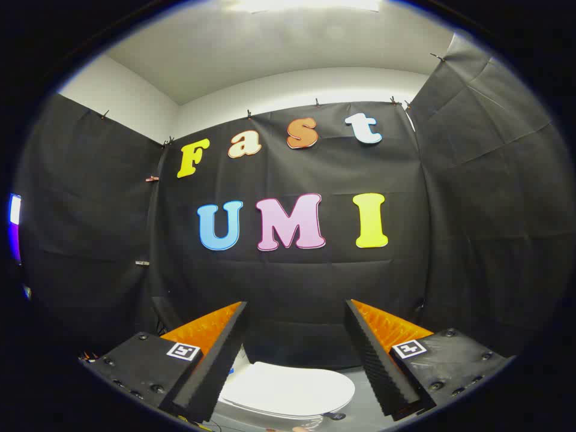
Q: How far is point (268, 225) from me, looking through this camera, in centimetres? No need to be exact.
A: 99cm
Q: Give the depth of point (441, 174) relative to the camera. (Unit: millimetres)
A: 746mm
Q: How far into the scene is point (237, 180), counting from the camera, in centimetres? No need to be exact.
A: 111cm
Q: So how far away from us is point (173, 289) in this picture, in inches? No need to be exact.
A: 42in
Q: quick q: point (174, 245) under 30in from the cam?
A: no
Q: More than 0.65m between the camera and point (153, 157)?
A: yes
